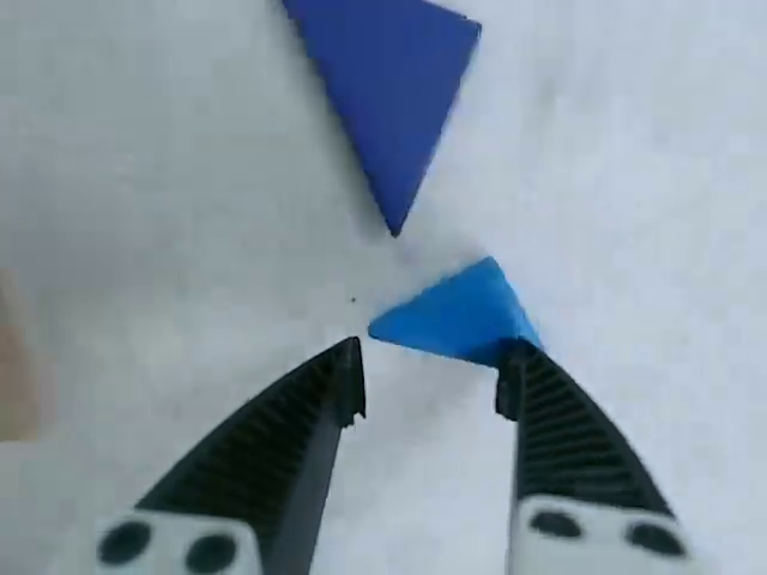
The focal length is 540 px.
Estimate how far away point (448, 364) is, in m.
0.141
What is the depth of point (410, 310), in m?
0.131
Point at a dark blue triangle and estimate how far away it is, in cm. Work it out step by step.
Location: (390, 59)
Edge pixels: (340, 117), (468, 57)
Apparent size = √((468 - 340)² + (117 - 57)²) = 141 px
Actual size ≈ 3.0 cm
Depth = focal length · actual size / apparent size = 540 · 3.0 / 141 = 11.5 cm
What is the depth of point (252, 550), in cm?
7.3
